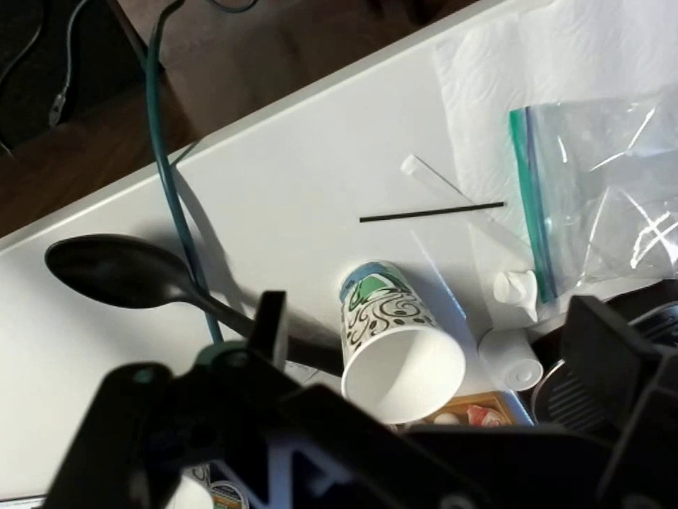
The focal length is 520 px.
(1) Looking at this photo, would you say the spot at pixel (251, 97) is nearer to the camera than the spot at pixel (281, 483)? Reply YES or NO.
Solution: NO
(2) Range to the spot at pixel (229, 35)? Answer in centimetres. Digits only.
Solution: 115.1
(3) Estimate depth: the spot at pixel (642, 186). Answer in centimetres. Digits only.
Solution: 44.1
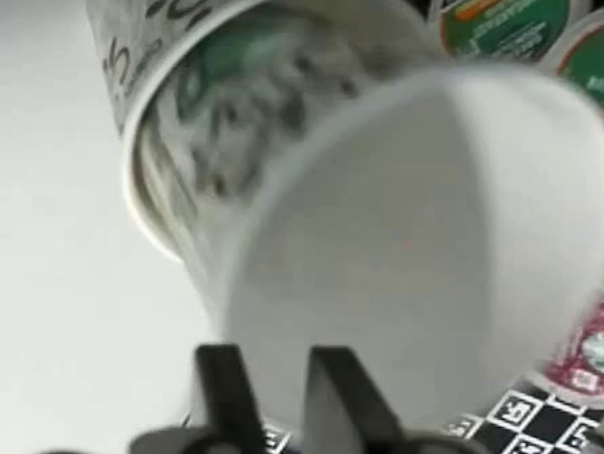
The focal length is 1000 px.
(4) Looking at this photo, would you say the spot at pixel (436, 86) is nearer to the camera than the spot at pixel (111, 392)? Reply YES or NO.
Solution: YES
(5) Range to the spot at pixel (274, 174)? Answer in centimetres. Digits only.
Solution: 18.7
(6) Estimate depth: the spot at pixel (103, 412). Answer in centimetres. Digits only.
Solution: 46.5
